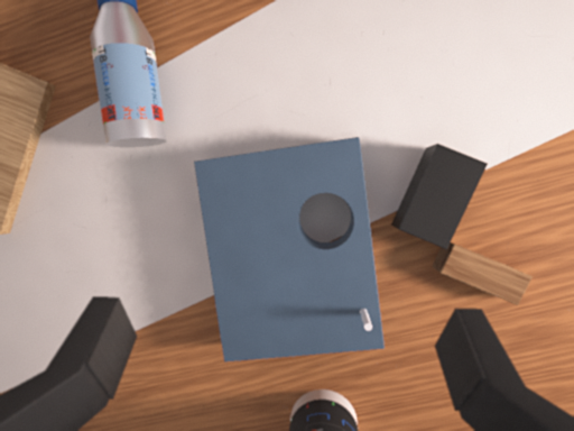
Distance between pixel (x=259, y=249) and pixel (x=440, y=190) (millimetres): 149
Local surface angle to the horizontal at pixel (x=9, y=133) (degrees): 0
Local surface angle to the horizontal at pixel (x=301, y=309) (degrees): 0
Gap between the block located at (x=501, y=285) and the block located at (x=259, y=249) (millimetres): 53
